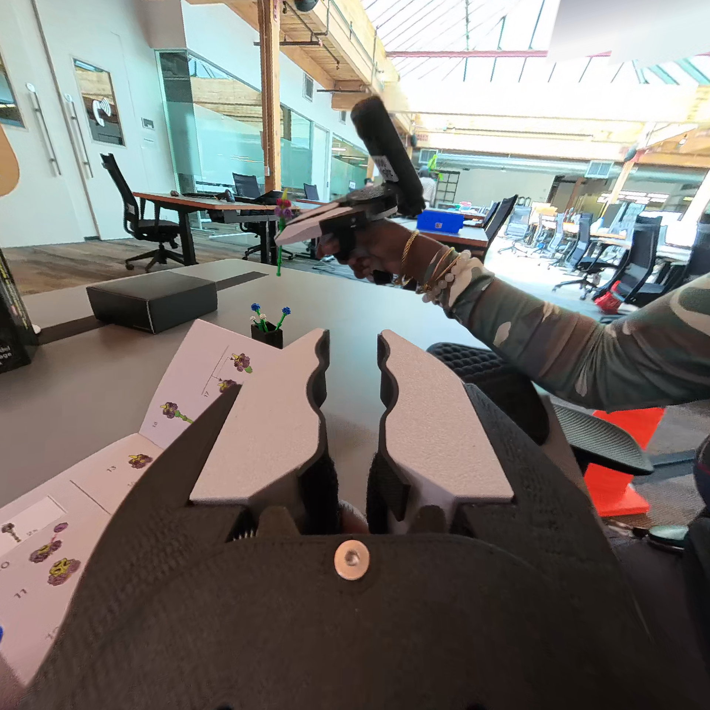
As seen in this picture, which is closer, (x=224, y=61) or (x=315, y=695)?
(x=315, y=695)

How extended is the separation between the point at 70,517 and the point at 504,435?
0.24m

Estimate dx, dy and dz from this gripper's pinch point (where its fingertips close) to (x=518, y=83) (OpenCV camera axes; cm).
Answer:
(272.2, -451.4, 481.1)

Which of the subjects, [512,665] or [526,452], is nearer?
[512,665]

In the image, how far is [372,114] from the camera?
0.961ft

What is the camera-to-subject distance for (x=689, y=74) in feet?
13.60

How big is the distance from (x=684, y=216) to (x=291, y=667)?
22.616 feet

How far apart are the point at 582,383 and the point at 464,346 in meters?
0.14

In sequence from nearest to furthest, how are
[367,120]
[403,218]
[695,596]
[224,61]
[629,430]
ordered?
[695,596], [367,120], [629,430], [403,218], [224,61]

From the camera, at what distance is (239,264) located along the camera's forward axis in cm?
80.0

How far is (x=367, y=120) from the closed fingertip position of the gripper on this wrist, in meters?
0.27

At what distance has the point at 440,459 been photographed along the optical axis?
0.07 m

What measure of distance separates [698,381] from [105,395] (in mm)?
556

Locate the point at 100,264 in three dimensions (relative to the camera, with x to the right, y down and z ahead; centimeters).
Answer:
(-266.1, -94.6, 311.8)

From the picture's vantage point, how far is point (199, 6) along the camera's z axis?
3938 mm

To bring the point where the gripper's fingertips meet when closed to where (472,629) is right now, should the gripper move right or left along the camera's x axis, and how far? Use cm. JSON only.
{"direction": "right", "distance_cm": 1.7}

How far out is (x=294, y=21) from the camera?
171.26 inches

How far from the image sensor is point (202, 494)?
0.06 m

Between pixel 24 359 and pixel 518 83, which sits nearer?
pixel 24 359

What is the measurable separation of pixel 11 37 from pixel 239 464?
5.51 meters

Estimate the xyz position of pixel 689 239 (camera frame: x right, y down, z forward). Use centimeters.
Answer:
(338.9, -116.8, 302.1)

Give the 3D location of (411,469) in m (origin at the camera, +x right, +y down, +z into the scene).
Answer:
(0.013, 0.026, 0.068)

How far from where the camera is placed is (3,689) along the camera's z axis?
0.12 metres

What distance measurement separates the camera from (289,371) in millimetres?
99

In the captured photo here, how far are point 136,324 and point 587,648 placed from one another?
481 mm

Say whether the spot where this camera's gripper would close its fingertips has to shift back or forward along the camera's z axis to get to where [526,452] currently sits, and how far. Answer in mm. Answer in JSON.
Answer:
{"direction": "back", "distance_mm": 72}

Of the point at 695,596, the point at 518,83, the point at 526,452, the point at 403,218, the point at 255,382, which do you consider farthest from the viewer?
the point at 518,83
